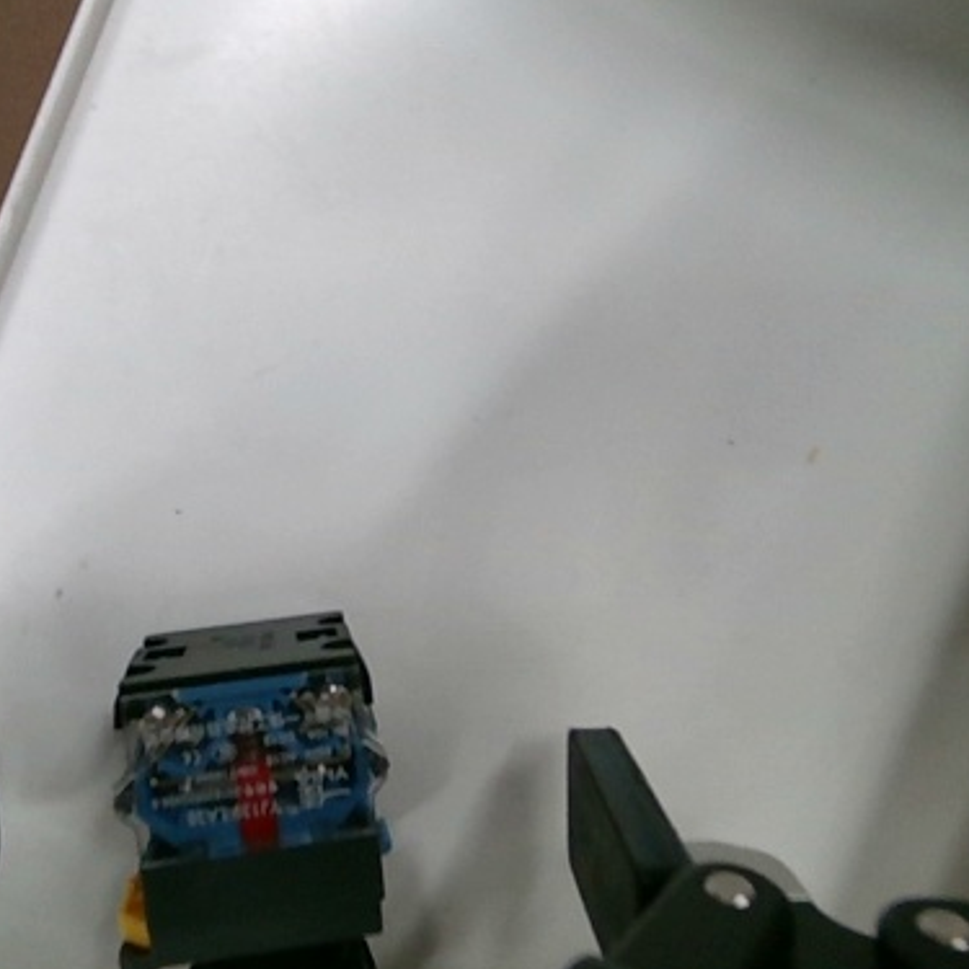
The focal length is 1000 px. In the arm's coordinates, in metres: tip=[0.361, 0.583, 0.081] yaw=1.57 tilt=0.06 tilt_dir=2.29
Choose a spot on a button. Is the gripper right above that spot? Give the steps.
Button: at (251, 789)
Spot straight below the gripper: (281, 755)
Error right in the image: about -0.003 m
Error up in the image: about 0.009 m (as if seen from straight overhead; perspective puts the point's pixel below the landing spot)
Image right, in the arm's axes = (cos(yaw), sin(yaw)) = (cos(1.57), sin(1.57)) = (0.001, 1.000)
Image up, in the arm's axes = (-sin(yaw), cos(yaw)) = (-1.000, 0.001)
Move = error right * image right + error up * image up = -0.003 * (0.001, 1.000) + 0.009 * (-1.000, 0.001) = (-0.009, -0.003) m
New position = tip + move = (0.361, 0.583) + (-0.009, -0.003) = (0.352, 0.580) m
Length of the move = sqrt((-0.009)^2 + (-0.003)^2) = 0.009 m
Lined up (within 0.02 m)? 0.009 < 0.02, so yes
